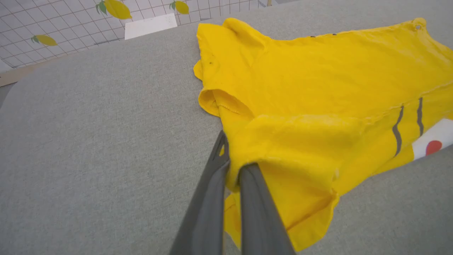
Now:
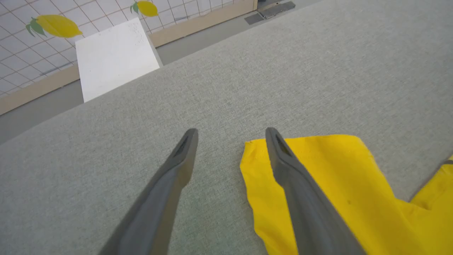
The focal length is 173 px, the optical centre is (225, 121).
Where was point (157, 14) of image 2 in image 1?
[188, 13]
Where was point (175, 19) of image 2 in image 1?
[200, 19]
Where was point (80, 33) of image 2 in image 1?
[131, 17]
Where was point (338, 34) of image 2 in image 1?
[287, 13]
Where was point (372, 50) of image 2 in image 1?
[303, 22]
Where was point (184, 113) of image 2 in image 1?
[187, 38]
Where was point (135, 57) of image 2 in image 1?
hidden
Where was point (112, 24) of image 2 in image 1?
[154, 15]
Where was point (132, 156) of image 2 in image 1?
[156, 52]
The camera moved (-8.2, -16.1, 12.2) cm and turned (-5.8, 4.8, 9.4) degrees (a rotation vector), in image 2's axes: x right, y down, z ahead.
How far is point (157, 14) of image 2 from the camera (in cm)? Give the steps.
In image 1: (188, 13)
Lens distortion: small
Without the rotation = (188, 13) rotated by (5.8, -4.8, -9.4) degrees = (149, -7)
Shift in y = -7 − 14 = -21 px
Pixels from centre = -7 − 121 = -128 px
Depth = (focal length × move down − pixels from centre × move ahead) ÷ shift = (173 × (-16.1) − (-128) × 12.2) ÷ (-21) = (-2785.3 − (-1561.6)) ÷ (-21) = -1223.7 ÷ (-21) = 58.3 cm
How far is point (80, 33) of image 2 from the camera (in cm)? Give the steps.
In image 1: (131, 17)
Lens distortion: too large to triangulate
Depth ≈ 51.9 cm
